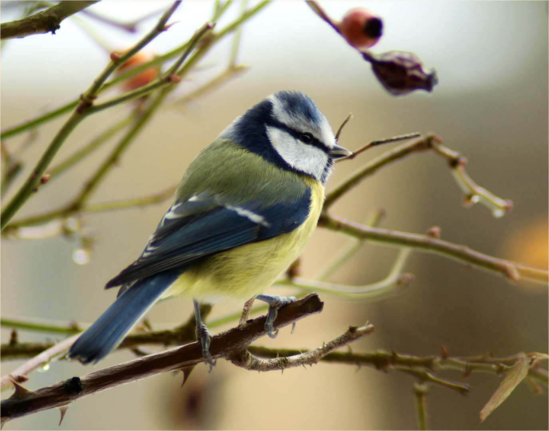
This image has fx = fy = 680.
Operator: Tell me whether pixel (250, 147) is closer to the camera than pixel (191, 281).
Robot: No.
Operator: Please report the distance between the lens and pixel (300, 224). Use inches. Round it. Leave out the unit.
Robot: 9
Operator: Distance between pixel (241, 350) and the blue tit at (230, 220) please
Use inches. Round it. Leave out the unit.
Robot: 2
